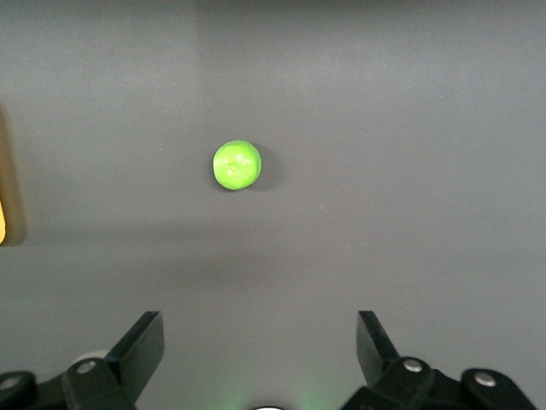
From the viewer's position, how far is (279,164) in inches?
22.03

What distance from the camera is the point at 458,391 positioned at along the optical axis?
9.8 cm

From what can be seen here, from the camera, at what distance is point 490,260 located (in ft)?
1.946

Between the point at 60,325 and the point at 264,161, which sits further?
the point at 60,325

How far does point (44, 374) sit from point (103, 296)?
0.223 m

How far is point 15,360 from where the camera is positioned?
25.73 inches

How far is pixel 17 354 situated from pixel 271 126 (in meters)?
0.670

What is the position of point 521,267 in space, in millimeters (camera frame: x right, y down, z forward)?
(449, 112, 595)

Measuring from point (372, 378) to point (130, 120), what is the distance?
54.7 centimetres

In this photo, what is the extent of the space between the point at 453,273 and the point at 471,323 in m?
0.112

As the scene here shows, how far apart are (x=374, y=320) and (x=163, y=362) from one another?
0.636 m

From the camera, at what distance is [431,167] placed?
0.557 metres

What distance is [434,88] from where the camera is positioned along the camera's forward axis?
1.733 feet

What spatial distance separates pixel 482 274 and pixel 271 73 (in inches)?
20.38

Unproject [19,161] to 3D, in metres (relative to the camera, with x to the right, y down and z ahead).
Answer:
(-0.442, -0.077, 0.564)

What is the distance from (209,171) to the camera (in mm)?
564

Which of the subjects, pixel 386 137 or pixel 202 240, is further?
pixel 202 240

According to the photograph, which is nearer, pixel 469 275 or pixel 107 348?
pixel 469 275

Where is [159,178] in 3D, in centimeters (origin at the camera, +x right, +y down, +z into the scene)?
(-20.0, -4.7, 56.8)

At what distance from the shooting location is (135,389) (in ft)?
0.400

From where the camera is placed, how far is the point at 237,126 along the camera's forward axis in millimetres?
546

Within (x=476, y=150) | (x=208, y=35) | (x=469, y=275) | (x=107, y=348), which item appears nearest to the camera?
(x=208, y=35)

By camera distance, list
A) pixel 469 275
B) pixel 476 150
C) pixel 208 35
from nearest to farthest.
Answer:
pixel 208 35 < pixel 476 150 < pixel 469 275
